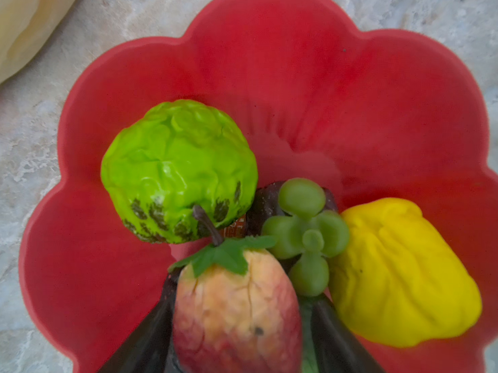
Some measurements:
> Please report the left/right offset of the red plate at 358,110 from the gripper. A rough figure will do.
right: 0.07 m
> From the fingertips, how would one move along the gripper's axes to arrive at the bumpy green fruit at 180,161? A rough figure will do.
left: 0.03 m, up: 0.06 m and forward: 0.02 m
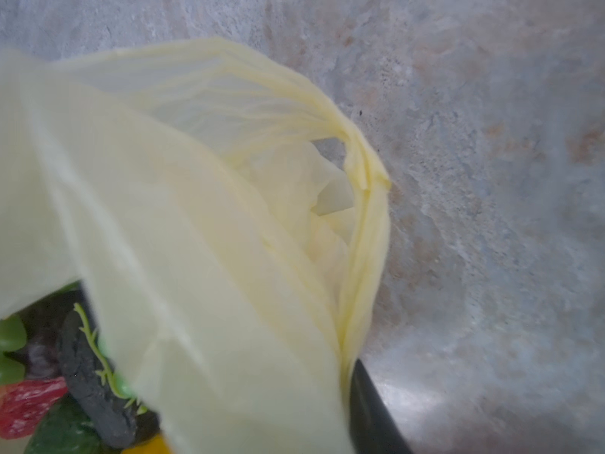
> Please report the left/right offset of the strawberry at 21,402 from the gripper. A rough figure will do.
left: 0.20 m
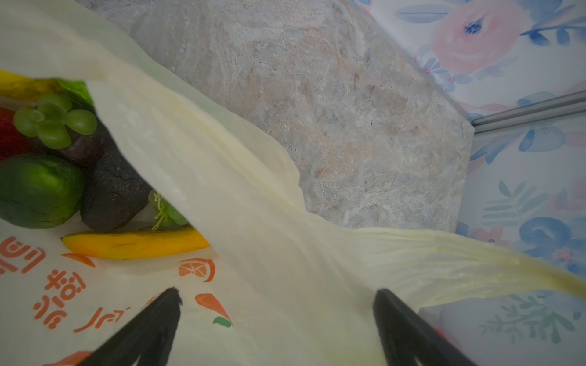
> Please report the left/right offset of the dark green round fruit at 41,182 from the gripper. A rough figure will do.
left: 0.18 m
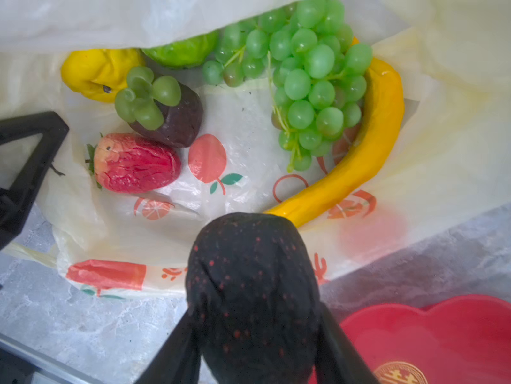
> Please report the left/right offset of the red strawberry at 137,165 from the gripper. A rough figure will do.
left: 0.10 m
